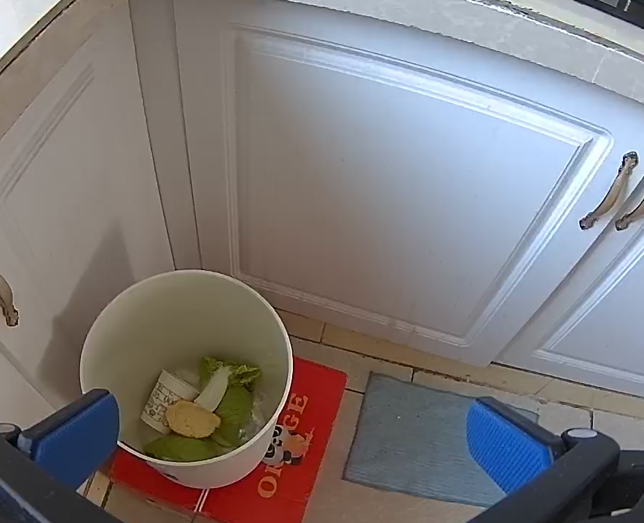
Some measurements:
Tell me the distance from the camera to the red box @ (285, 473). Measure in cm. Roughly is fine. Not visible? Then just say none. 78
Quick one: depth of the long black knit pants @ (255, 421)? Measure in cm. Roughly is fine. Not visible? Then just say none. none
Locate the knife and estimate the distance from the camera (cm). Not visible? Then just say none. none
